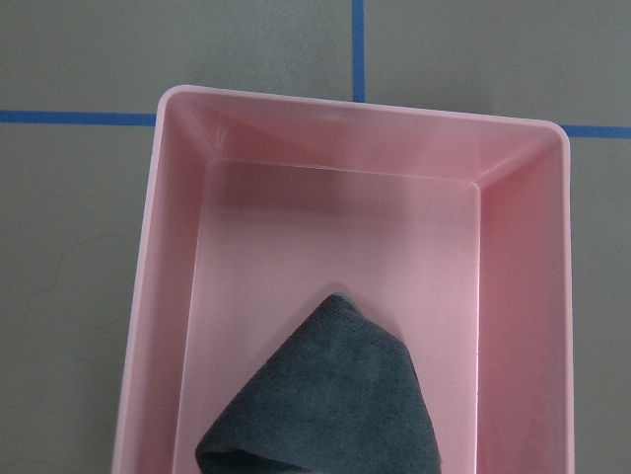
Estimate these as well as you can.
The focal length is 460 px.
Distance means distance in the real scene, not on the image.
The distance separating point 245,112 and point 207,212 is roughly 0.102 m.
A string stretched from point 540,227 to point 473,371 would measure 0.129 m.
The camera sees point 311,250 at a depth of 0.360 m.
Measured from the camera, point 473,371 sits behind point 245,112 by 0.070 m.
